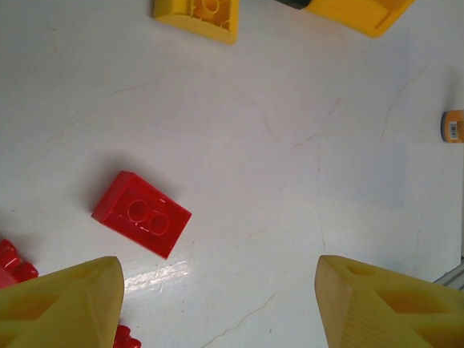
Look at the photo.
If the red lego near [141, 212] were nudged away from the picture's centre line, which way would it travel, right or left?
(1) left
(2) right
(1)
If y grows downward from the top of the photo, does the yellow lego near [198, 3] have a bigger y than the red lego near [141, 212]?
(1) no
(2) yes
(1)
